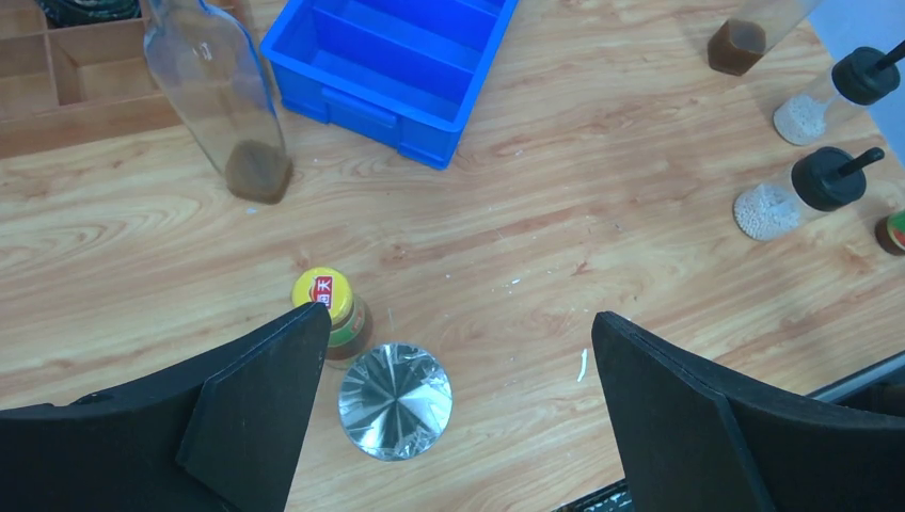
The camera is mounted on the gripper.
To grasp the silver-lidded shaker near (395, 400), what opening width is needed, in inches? 2.6
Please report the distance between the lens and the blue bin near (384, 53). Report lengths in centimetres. 48.5
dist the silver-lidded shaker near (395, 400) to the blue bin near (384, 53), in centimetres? 37.1
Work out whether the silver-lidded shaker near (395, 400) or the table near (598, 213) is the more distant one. table
